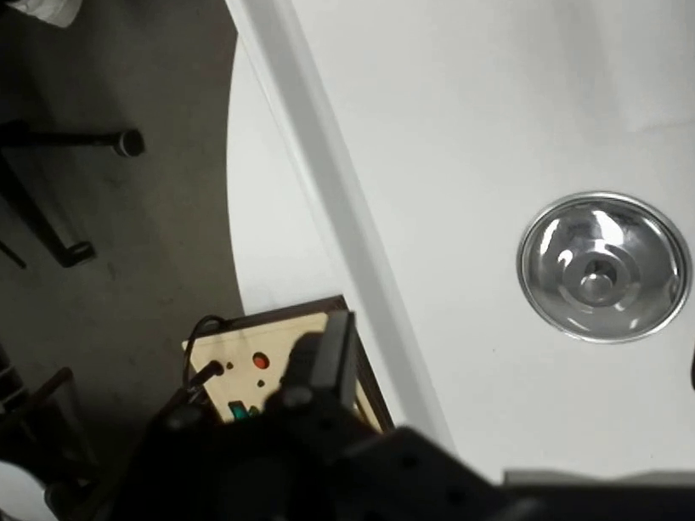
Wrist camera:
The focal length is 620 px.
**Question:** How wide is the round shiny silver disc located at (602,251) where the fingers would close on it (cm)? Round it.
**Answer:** 9 centimeters

